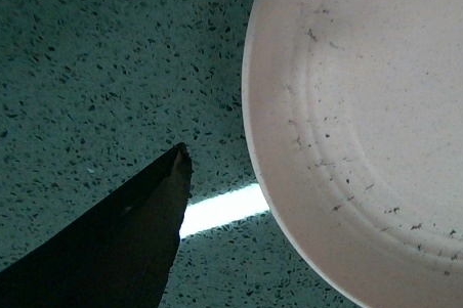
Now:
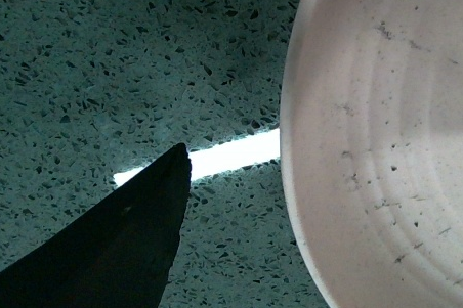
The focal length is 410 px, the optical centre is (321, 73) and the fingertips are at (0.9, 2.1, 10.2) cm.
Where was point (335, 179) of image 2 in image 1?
[284, 140]
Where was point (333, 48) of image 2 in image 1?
[277, 45]
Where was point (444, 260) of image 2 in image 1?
[371, 211]
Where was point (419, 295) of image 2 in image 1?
[353, 237]
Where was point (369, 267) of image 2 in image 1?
[312, 211]
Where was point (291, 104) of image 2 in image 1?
[249, 76]
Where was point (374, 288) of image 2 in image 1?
[318, 228]
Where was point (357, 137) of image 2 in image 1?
[298, 110]
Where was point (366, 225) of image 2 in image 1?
[309, 178]
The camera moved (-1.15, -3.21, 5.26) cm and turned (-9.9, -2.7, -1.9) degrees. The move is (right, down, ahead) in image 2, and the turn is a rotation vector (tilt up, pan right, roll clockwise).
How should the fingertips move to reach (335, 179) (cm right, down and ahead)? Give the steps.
In image 1: (284, 140)
Lens distortion: small
With the camera's turn undone = (284, 140) rotated by (9.9, 2.7, 1.9) degrees = (303, 68)
Shift in y = 68 - 179 = -111 px
Pixels from centre = 68 - 73 = -5 px
Depth = (focal length * move down - pixels from centre * move ahead) / shift = (410 * (-3.21) - (-5) * 5.26) / (-111) = (-1316.1 - (-26.3)) / (-111) = -1289.8 / (-111) = 11.6 cm
Right of the camera = (x - centre x) * depth / focal length = (335 - 321) * 11.6 / 410 = 0.4 cm
Down from the camera = (y - centre y) * depth / focal length = (179 - 73) * 11.6 / 410 = 3.0 cm
From the fingertips = (right, down, depth) - fingertips = (0.4, 3.0, 11.6) - (0.9, 2.1, 10.2) = (-0.5, 0.9, 1.4) cm
If I closed now, would that point be between the fingertips? maybe
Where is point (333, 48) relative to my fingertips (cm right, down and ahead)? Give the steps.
In image 1: (277, 45)
Lens distortion: small
With the camera's turn undone = (277, 45) rotated by (9.9, 2.7, 1.9) degrees = (298, -29)
Shift in y = -29 - 48 = -77 px
Pixels from centre = -29 - 73 = -102 px
Depth = (focal length * move down - pixels from centre * move ahead) / shift = (410 * (-3.21) - (-102) * 5.26) / (-77) = (-1316.1 - (-536.52)) / (-77) = -779.58 / (-77) = 10.1 cm
Right of the camera = (x - centre x) * depth / focal length = (333 - 321) * 10.1 / 410 = 0.3 cm
Down from the camera = (y - centre y) * depth / focal length = (48 - 73) * 10.1 / 410 = -0.6 cm
From the fingertips = (right, down, depth) - fingertips = (0.3, -0.6, 10.1) - (0.9, 2.1, 10.2) = (-0.6, -2.7, -0.1) cm
If I closed now, would that point be between the fingertips? no
